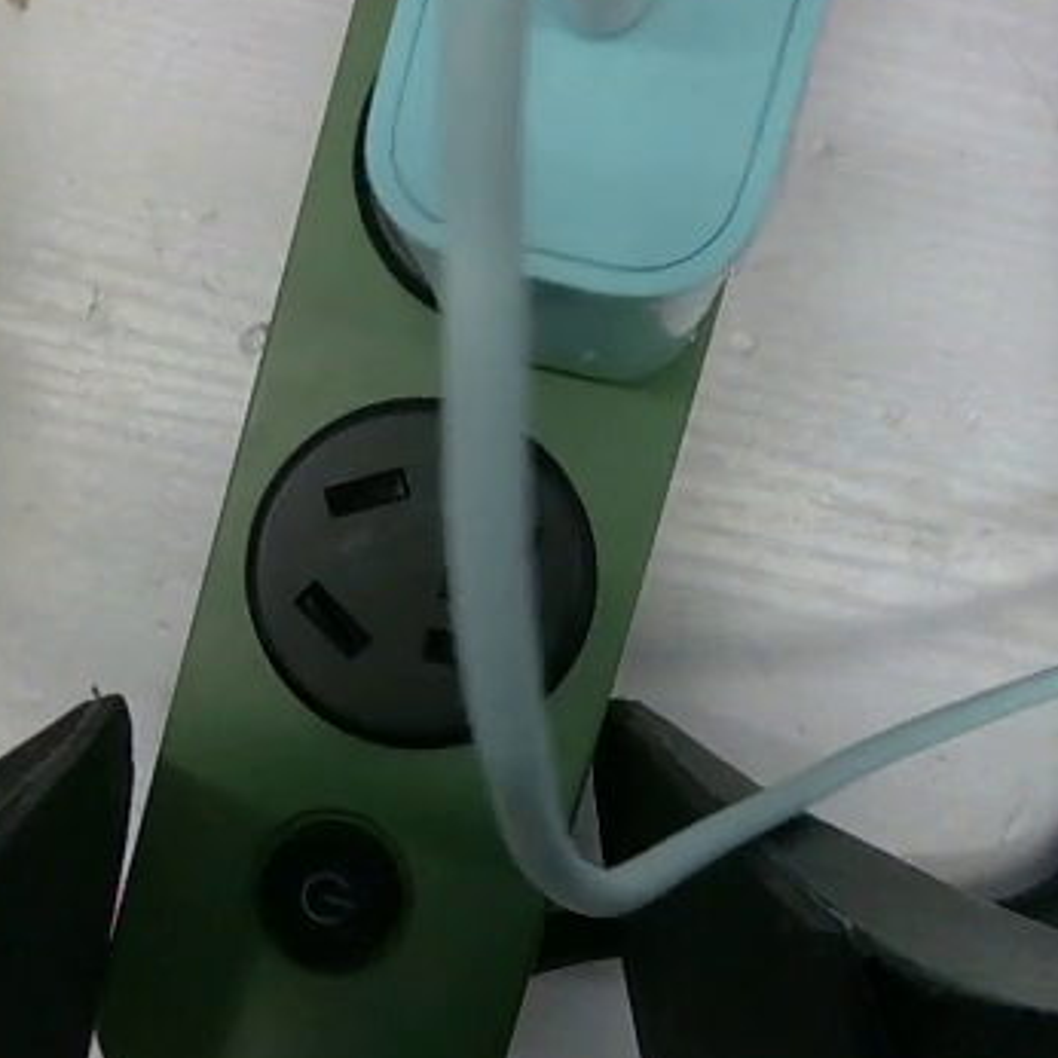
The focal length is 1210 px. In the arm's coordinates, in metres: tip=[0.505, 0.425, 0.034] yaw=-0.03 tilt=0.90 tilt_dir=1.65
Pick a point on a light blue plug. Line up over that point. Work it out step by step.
Light blue plug: at (658, 123)
Going straight down, the gripper lands at: (361, 729)
Gap right in the image: about 0.031 m
Gap up in the image: about 0.050 m
Image right, in the arm's axes = (cos(yaw), sin(yaw)) = (cos(-0.03), sin(-0.03)) = (1.000, -0.030)
Image up, in the arm's axes = (-sin(yaw), cos(yaw)) = (0.030, 1.000)
Move = gap right * image right + gap up * image up = 0.031 * (1.000, -0.030) + 0.050 * (0.030, 1.000) = (0.033, 0.049) m
New position = tip + move = (0.505, 0.425) + (0.033, 0.049) = (0.538, 0.474) m
Distance to move = sqrt(0.033^2 + 0.049^2) = 0.059 m
Lined up before the move (within 0.02 m)? 0.059 >= 0.02, so no
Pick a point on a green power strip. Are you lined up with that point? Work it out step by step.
Green power strip: at (331, 918)
Going straight down, the gripper lands at: (361, 729)
Gap right in the image: about 0.001 m
Gap up in the image: about -0.018 m
Image right, in the arm's axes = (cos(yaw), sin(yaw)) = (cos(-0.03), sin(-0.03)) = (1.000, -0.030)
Image up, in the arm's axes = (-sin(yaw), cos(yaw)) = (0.030, 1.000)
Move = gap right * image right + gap up * image up = 0.001 * (1.000, -0.030) + (-0.018) * (0.030, 1.000) = (0.000, -0.018) m
New position = tip + move = (0.505, 0.425) + (0.000, -0.018) = (0.505, 0.407) m
Distance to move = sqrt(0.000^2 + (-0.018)^2) = 0.018 m
Lined up (within 0.02 m)? 0.018 < 0.02, so yes
